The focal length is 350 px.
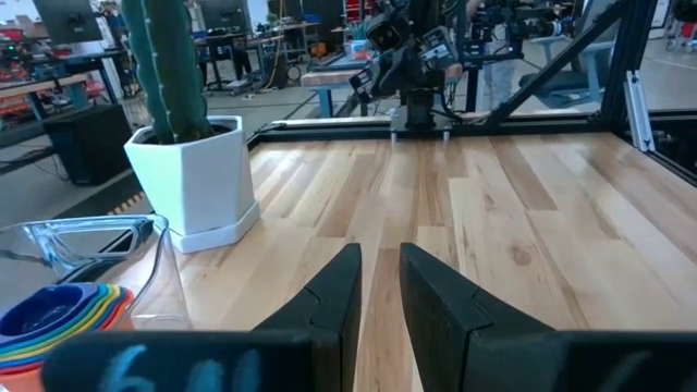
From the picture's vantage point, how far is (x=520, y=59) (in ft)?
5.49

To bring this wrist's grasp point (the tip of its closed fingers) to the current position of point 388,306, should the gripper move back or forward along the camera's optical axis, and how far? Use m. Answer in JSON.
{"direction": "forward", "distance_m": 0.221}

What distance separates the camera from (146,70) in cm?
37.3

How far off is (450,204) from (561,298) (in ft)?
0.66

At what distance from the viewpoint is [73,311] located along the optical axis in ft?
0.83

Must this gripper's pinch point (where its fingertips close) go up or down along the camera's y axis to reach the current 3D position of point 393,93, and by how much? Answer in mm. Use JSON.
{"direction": "up", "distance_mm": 179}

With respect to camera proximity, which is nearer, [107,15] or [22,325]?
[22,325]

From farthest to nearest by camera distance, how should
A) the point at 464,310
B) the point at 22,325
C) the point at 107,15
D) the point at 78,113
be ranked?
the point at 107,15
the point at 78,113
the point at 22,325
the point at 464,310

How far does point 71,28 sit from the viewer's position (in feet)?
9.73

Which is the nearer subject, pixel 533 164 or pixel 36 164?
pixel 533 164

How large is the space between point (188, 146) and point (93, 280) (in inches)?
7.84

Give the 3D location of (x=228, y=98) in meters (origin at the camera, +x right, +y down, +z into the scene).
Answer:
(-1.738, -1.427, 4.987)

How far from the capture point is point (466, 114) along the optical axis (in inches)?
31.26

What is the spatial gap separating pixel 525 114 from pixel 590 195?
0.34 metres

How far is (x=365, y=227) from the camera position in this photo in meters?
0.46

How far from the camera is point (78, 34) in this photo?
3037 millimetres

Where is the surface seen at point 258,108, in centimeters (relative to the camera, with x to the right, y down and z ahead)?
(-109.6, -108.1, 419.4)

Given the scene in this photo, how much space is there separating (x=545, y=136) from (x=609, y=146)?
0.355 ft

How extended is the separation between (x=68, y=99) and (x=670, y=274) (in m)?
3.99

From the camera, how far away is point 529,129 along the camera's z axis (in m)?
0.71

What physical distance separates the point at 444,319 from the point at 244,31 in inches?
214.31

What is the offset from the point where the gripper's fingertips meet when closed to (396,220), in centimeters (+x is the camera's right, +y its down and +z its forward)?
(5.1, 0.9, 35.6)

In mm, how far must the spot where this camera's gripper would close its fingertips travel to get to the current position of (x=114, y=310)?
257

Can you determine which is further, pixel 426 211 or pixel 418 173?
pixel 418 173

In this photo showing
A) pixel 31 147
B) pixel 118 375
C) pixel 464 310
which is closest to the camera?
pixel 118 375

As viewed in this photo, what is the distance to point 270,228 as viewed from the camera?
0.48m

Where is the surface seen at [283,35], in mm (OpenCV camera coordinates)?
(-924, -2258, 4842)
